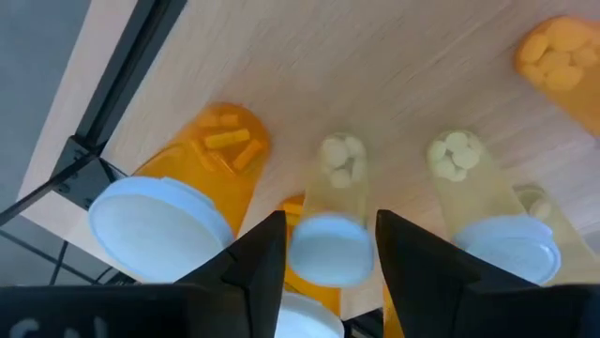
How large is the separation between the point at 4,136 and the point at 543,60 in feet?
6.442

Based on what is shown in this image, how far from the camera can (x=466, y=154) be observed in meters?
0.119

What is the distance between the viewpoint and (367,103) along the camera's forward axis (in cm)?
12.8

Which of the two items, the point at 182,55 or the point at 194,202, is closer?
the point at 194,202

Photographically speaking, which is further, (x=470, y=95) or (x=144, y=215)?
(x=470, y=95)

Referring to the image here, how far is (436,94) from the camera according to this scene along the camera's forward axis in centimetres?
12.1

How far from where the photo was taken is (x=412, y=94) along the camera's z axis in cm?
12.2

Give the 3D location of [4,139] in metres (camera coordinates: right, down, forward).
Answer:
(-1.394, -0.151, 1.404)

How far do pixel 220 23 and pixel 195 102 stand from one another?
0.128 feet

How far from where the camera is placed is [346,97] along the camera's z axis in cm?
12.8

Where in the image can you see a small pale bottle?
(334,192)

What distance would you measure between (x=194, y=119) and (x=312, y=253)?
81 millimetres

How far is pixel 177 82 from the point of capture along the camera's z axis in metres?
0.135

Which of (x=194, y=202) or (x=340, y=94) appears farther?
(x=340, y=94)

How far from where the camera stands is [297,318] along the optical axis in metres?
0.107

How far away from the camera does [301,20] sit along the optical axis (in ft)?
0.368

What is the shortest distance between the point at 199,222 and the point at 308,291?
0.056m

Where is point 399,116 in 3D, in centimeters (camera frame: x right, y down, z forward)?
(4.1, -2.3, 12.9)
